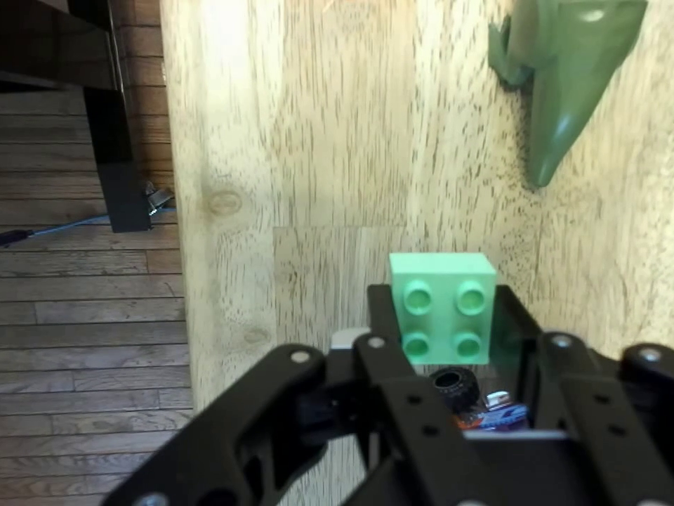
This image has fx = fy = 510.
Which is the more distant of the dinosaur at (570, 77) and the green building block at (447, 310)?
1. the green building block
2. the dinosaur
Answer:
2
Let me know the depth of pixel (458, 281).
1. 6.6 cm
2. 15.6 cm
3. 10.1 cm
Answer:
2
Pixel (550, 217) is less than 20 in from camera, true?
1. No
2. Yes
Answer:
2
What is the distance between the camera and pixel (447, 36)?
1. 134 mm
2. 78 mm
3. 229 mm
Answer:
3
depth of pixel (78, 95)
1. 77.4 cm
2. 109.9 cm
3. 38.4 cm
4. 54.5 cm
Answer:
2
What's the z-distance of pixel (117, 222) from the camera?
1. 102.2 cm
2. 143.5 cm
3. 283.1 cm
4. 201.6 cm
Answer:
1
